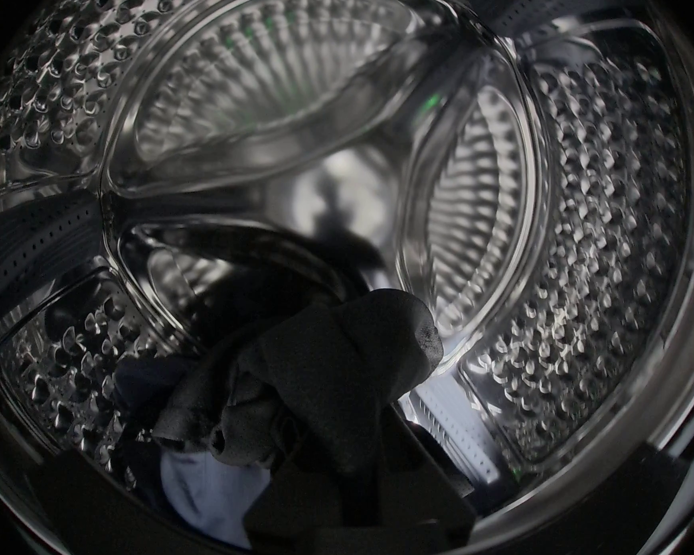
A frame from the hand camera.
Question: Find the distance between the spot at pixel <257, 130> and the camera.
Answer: About 12.4 cm from the camera.

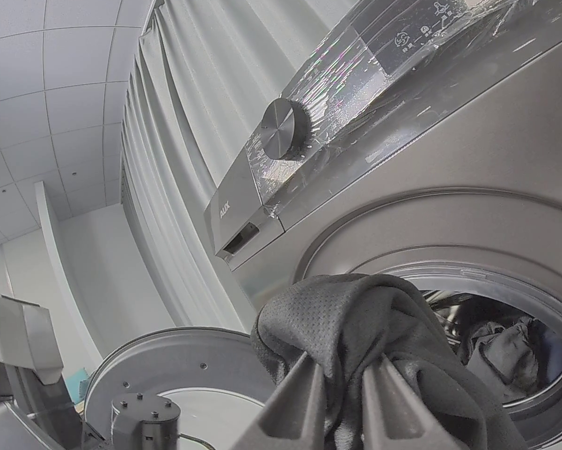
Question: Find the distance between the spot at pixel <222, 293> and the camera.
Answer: About 136.1 cm from the camera.

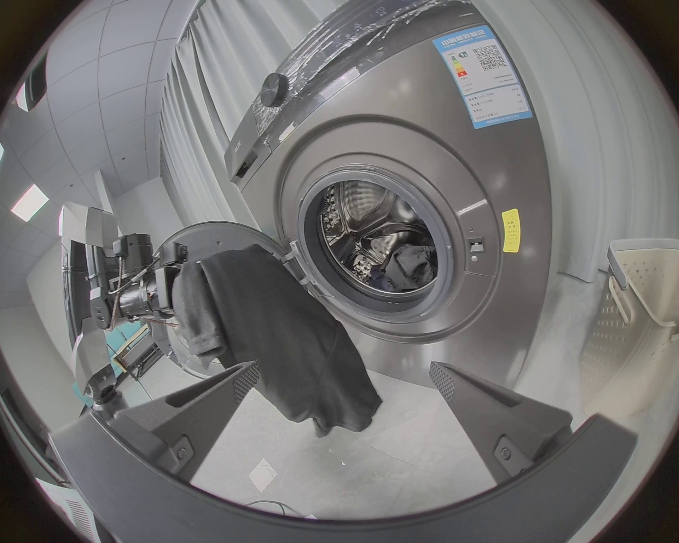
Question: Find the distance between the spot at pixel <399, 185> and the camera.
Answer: About 22.3 cm from the camera.

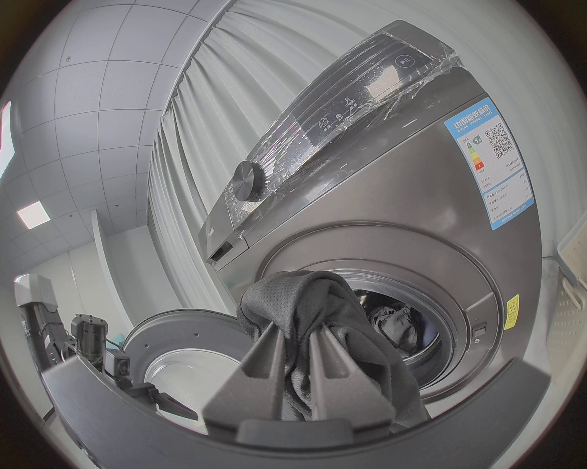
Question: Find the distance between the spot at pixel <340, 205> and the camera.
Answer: About 16.7 cm from the camera.

